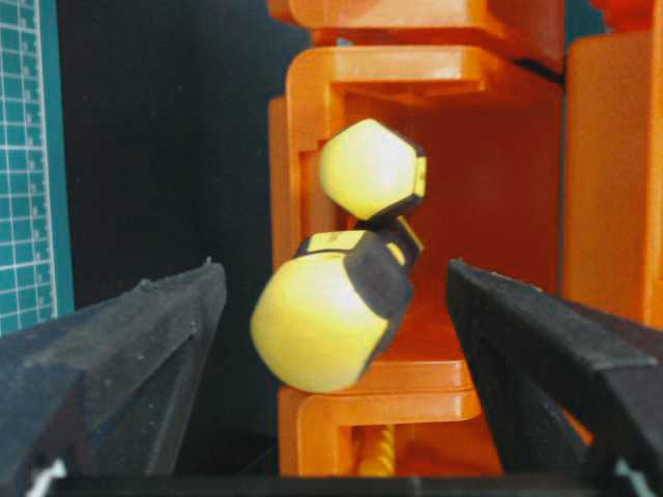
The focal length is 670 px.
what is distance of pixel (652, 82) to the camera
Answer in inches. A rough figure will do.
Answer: roughly 6 inches
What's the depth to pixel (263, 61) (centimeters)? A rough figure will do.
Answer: roughly 42 centimeters
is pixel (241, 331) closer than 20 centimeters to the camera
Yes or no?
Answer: no
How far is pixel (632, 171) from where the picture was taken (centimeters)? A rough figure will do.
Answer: roughly 18 centimeters
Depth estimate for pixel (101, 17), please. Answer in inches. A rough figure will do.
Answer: roughly 12 inches
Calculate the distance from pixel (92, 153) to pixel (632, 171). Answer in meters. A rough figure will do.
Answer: roughly 0.23 meters
